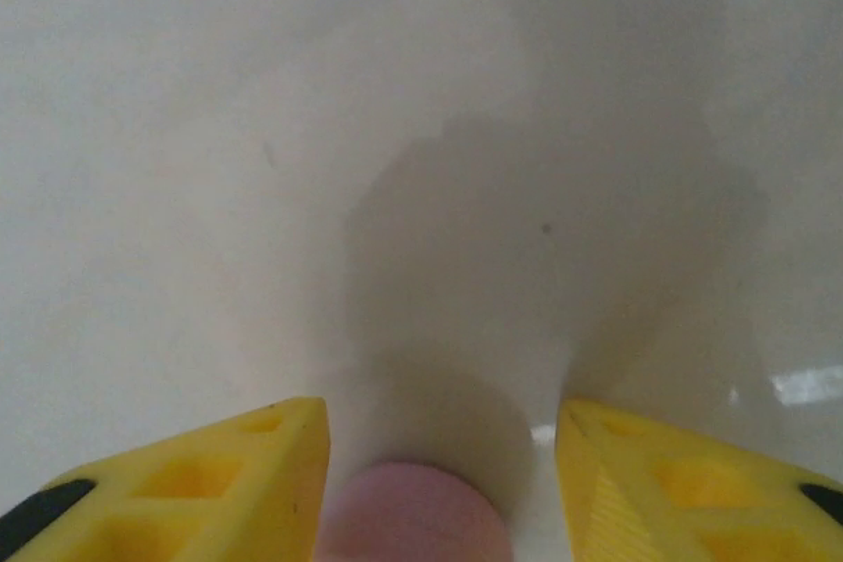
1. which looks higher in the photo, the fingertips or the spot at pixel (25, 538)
the fingertips
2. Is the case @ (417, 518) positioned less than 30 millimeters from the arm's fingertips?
yes
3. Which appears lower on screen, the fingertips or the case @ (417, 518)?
the case @ (417, 518)
